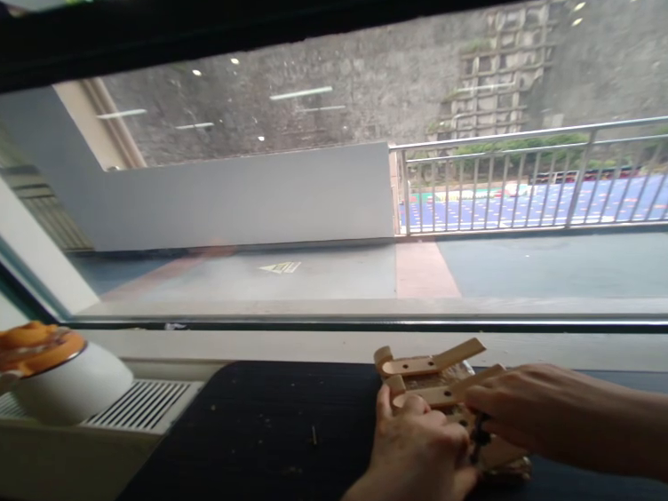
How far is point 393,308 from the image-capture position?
2.097 ft

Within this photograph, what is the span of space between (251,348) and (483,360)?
42.8 centimetres

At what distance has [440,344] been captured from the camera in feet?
1.527

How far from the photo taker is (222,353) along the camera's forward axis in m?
0.557

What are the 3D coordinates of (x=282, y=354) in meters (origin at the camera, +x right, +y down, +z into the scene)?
(-0.094, 0.258, 0.517)

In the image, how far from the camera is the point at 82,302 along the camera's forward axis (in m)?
0.873

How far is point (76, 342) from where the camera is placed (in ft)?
1.434

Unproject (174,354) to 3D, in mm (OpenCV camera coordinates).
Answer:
(-328, 286, 590)

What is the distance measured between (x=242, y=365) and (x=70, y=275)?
708 mm

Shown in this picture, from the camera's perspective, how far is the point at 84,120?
9.106 feet

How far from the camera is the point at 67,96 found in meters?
2.553

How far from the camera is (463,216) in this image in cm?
270.0

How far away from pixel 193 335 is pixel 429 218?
8.484ft

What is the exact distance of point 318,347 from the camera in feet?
1.717

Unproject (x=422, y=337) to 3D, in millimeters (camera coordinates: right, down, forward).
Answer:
(169, 220, 512)
